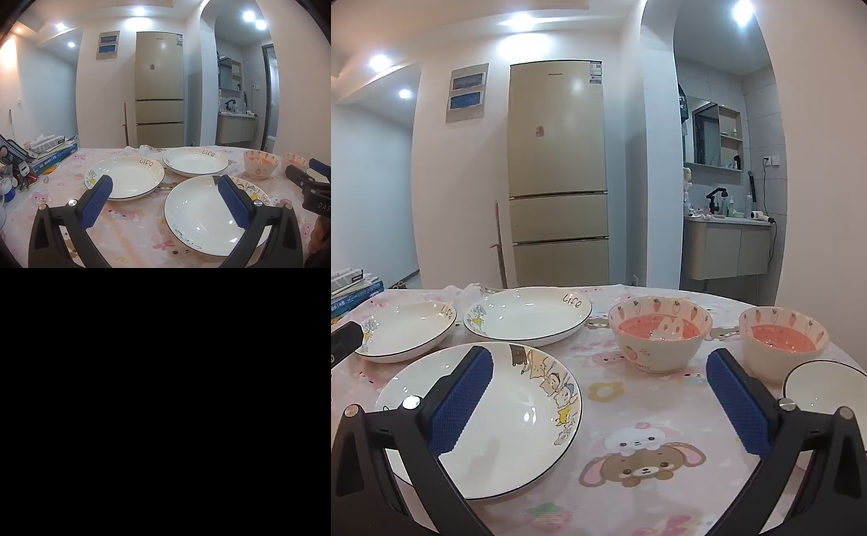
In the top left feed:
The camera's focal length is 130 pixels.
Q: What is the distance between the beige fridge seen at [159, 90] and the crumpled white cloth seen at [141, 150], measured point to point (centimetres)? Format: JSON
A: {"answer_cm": 91.7}
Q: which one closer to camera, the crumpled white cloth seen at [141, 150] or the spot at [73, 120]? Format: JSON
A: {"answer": "crumpled white cloth seen at [141, 150]"}
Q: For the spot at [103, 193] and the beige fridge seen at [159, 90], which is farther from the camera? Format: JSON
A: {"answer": "beige fridge seen at [159, 90]"}
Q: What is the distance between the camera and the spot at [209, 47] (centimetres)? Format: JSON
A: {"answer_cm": 125.3}
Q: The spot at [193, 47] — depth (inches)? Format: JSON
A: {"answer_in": 55.6}
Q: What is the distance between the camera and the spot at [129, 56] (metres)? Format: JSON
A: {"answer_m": 1.474}
